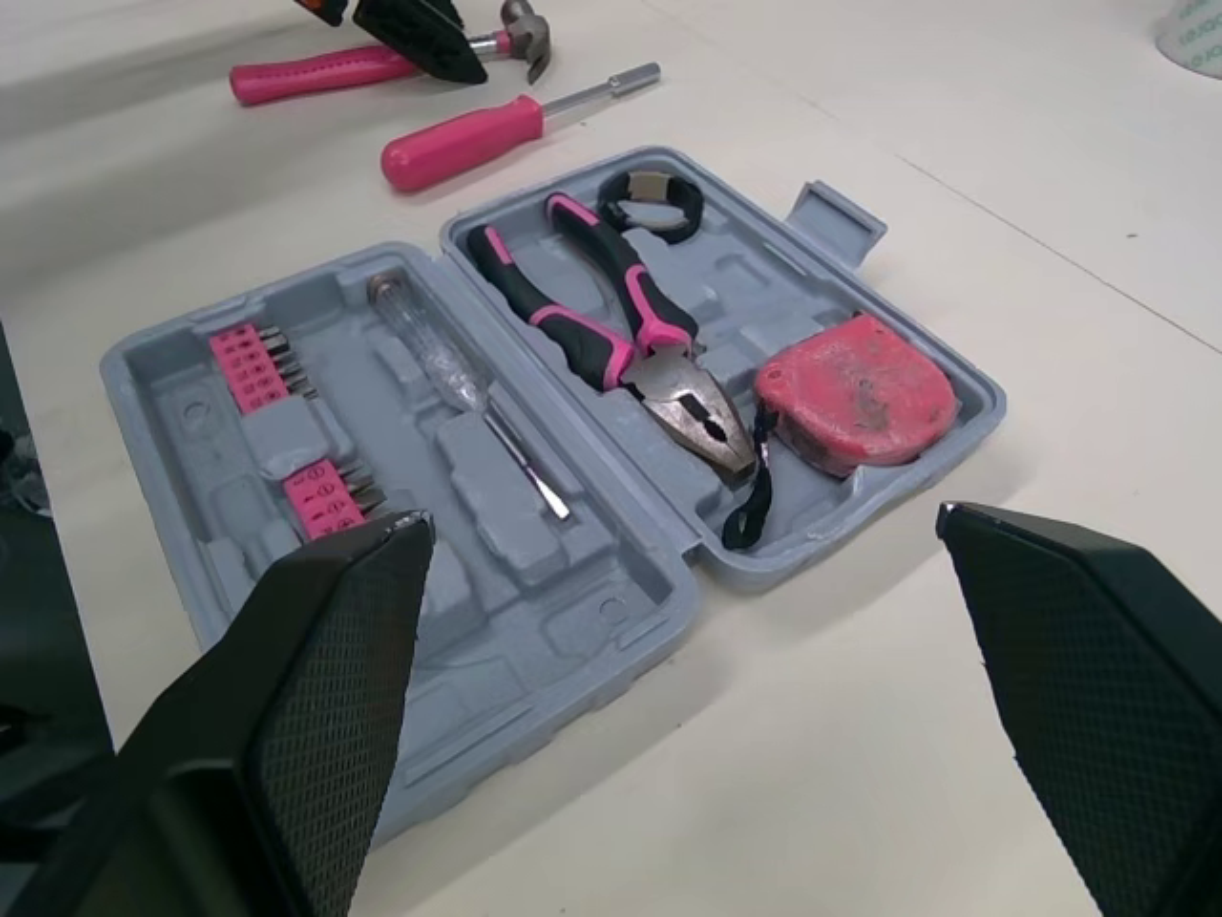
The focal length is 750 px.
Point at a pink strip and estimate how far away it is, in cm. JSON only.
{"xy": [249, 367], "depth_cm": 26.4}
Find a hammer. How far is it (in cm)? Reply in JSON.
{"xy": [256, 85], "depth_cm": 41.7}
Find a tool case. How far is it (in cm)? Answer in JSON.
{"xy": [548, 612], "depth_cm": 22.2}
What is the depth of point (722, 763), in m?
0.205
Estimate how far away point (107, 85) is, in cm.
43.3
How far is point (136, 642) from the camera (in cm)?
22.1
